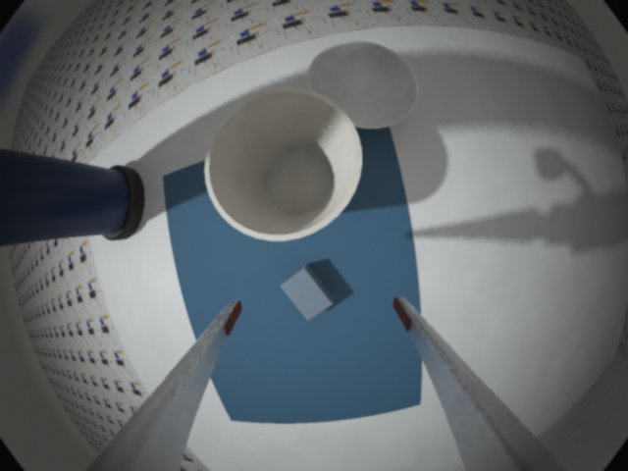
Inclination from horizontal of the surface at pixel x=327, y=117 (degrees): 80
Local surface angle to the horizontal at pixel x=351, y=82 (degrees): 0
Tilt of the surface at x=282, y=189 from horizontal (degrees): 0
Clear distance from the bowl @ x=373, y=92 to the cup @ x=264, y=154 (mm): 20
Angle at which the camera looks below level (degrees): 85
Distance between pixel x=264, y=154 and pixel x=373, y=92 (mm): 118
